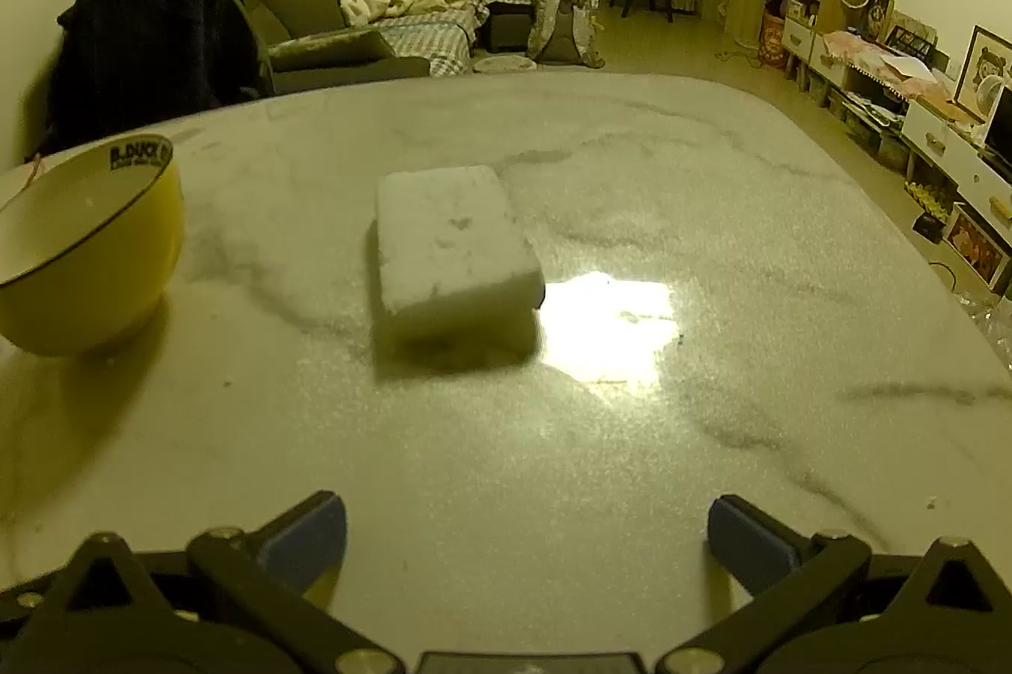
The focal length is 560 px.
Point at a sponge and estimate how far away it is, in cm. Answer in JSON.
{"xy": [452, 247], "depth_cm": 21.5}
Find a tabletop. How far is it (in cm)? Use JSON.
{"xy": [592, 427], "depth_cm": 18.3}
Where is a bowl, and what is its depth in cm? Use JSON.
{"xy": [77, 251], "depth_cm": 14.5}
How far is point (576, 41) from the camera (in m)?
2.633
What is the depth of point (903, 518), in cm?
15.4
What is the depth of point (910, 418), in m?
0.183
